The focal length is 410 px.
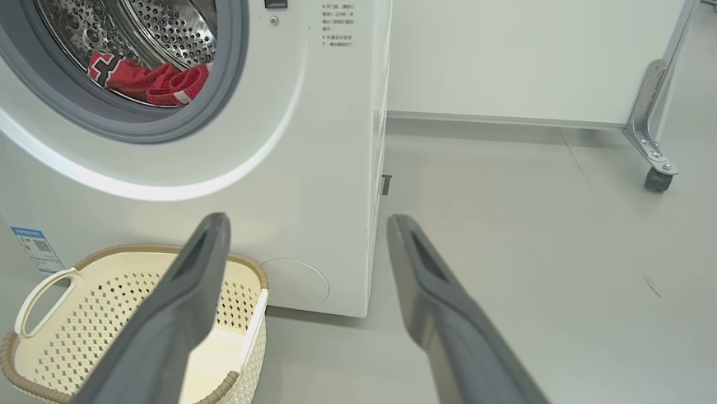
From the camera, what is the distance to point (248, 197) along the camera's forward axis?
47.0 centimetres

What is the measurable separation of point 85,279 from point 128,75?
27.8 centimetres

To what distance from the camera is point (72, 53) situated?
1.606 ft

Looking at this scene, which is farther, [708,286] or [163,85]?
[708,286]

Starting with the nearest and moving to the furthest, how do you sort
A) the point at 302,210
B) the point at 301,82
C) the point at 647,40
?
the point at 301,82 → the point at 302,210 → the point at 647,40

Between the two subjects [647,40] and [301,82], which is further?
[647,40]

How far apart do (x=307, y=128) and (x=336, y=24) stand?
0.336 ft

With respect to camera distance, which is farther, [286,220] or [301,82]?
[286,220]

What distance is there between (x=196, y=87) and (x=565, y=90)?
0.805 meters

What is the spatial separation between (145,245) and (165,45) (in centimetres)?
40.5

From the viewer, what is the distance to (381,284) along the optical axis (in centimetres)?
66.6

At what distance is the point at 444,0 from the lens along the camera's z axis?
0.878 meters

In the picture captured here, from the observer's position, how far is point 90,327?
49.4 centimetres

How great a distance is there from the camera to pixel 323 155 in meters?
0.432

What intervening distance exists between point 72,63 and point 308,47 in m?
0.349

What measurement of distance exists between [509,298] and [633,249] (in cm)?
25.9

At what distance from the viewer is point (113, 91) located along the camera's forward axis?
49.8cm

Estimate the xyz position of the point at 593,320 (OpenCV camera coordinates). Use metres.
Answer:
(0.332, 0.170, 0.622)

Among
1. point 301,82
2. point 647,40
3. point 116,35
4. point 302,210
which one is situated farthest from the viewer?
point 647,40

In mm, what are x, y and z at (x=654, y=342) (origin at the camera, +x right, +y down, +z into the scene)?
(399, 192, 594)

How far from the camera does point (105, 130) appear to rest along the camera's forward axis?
1.478ft

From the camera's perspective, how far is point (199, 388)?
0.484 m

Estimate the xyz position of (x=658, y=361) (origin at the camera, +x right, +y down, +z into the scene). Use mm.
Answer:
(388, 209, 569)
